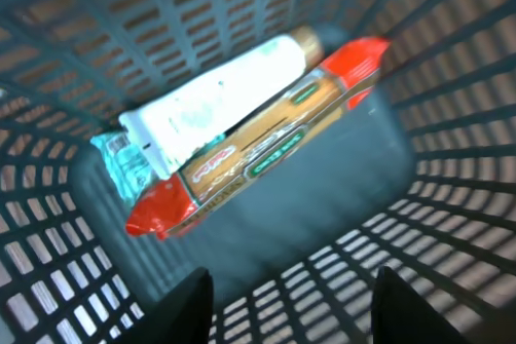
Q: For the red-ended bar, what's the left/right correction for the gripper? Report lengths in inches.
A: 1.2 left
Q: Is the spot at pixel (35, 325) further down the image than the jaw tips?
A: yes
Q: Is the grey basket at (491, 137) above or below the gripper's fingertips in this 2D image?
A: above
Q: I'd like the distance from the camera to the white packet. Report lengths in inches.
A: 12.8
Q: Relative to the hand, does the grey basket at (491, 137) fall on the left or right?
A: right
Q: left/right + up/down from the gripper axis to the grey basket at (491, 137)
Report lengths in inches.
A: 6.8 right, 1.0 down
